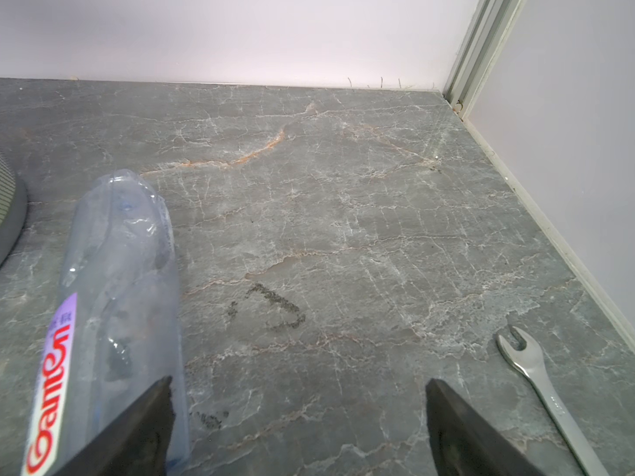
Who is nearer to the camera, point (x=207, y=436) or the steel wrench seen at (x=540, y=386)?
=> Point (x=207, y=436).
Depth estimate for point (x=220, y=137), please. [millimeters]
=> 295 millimeters.
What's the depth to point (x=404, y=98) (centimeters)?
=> 38.6 centimeters.
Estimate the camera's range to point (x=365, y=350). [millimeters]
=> 180 millimeters.
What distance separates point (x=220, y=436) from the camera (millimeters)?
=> 144 millimeters.
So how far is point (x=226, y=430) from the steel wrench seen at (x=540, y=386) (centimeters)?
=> 17.7 centimeters.
